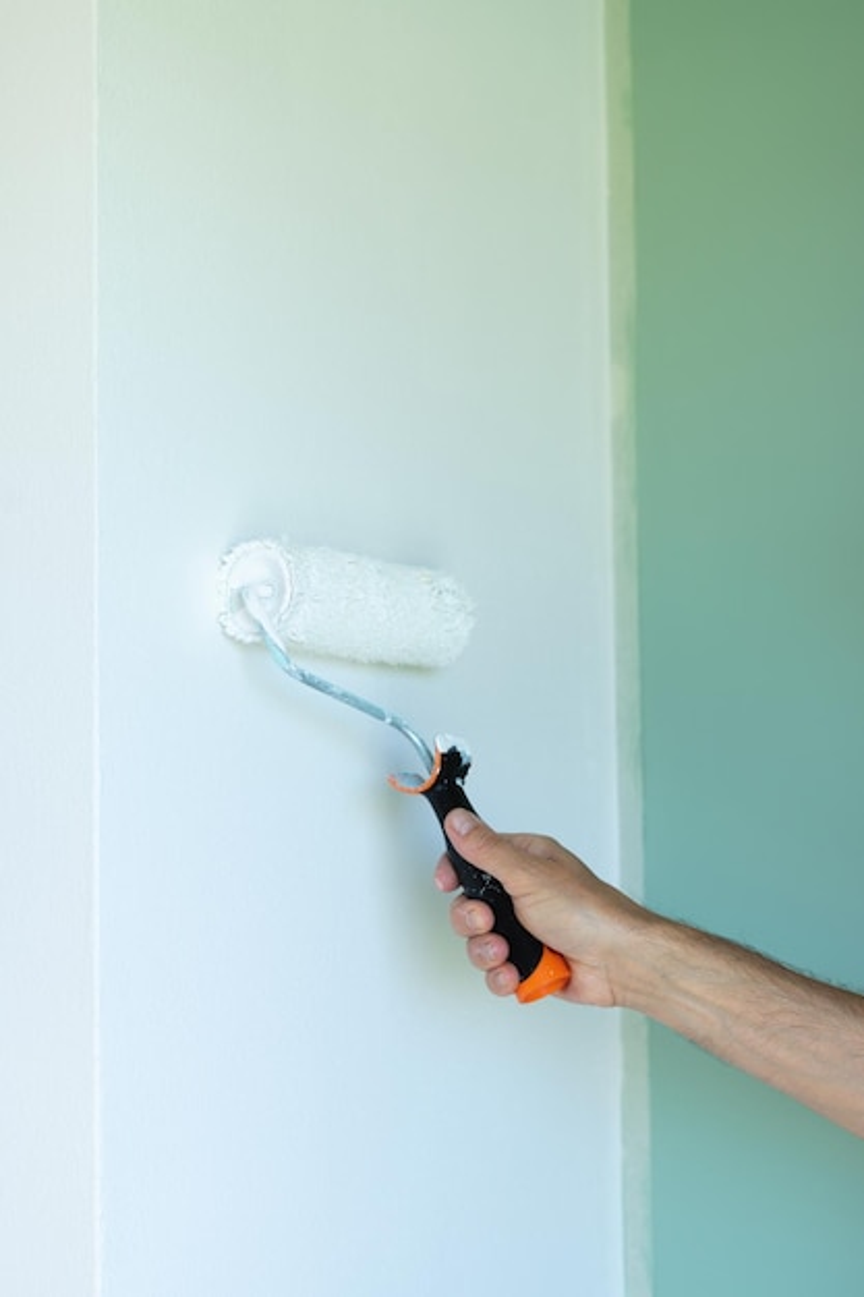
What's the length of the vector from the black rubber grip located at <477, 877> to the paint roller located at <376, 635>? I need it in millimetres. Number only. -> 136
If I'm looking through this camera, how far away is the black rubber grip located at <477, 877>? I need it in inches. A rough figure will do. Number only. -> 52
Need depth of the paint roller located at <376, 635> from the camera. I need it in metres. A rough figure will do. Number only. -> 1.30
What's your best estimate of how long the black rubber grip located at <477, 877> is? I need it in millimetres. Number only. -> 123
